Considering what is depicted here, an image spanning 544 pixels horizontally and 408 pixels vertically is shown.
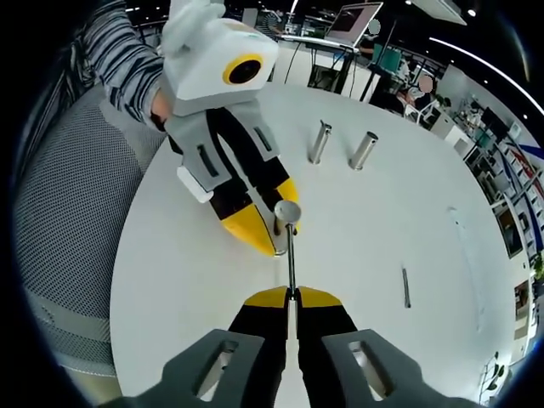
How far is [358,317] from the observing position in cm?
14.5

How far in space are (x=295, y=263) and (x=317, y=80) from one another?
273.0cm

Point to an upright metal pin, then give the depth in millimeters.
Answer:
(285,220), 121 millimeters

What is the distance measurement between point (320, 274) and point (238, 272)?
3.10 inches

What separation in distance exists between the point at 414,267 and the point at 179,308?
10.90 inches

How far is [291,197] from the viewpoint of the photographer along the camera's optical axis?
0.500ft

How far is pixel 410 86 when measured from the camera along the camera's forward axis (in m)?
1.538

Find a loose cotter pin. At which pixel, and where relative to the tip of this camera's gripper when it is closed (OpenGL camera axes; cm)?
(405, 287), offset (14.5, -3.6, -4.2)

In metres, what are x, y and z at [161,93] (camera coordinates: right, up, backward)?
(-0.093, 0.087, -0.092)

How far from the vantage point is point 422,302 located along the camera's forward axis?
0.518 ft

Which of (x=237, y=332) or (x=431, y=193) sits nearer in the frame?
(x=237, y=332)

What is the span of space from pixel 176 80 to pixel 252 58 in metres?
0.047

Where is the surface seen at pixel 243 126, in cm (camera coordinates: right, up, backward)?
(-3.3, 6.8, -13.6)

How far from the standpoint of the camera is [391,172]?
0.286 m

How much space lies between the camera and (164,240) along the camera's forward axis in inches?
6.16

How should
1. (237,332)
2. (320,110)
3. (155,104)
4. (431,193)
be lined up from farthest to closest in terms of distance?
(320,110), (431,193), (155,104), (237,332)

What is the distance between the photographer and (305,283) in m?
0.160

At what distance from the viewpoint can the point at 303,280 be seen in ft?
0.529

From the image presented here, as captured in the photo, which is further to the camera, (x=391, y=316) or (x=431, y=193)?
(x=431, y=193)
